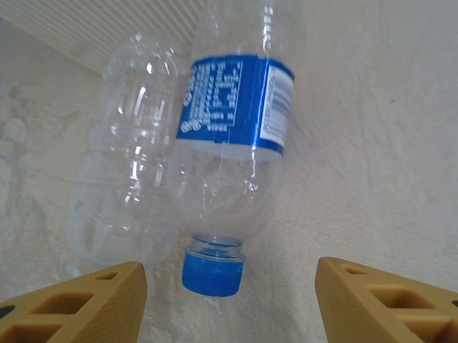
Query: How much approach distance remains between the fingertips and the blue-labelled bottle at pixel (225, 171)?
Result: 4.5 cm forward.
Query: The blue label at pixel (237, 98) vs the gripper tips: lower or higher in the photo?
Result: Higher.
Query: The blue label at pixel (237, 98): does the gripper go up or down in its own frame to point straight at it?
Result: Up.
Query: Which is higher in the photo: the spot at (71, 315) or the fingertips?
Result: The fingertips.
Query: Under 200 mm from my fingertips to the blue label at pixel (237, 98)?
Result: yes
